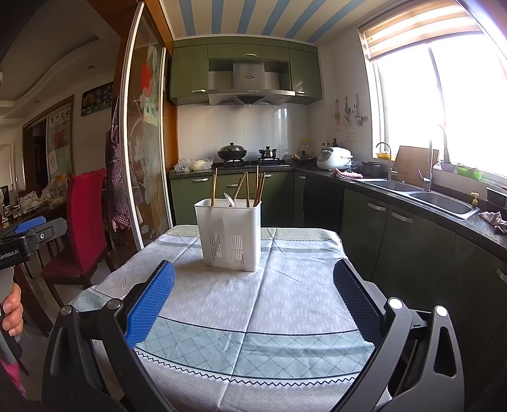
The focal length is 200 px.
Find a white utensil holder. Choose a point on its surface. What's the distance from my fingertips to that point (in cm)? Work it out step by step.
Where the fingertips would meet: pixel (253, 263), depth ≈ 12.9 cm
White utensil holder: pixel (229, 232), depth ≈ 41.3 cm
Ahead = object depth - fingertip depth = 41.3 - 12.9 = 28.4 cm
Right of the fingertips ≈ -4.8 cm
Down from the fingertips ≈ 1.3 cm
Straight-line distance = √(ahead² + right² + down²) = √(28.4² + (-4.8)² + 1.3²) = 28.8 cm
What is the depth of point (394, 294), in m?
0.709
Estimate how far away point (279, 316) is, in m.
0.300
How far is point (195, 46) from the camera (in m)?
1.525
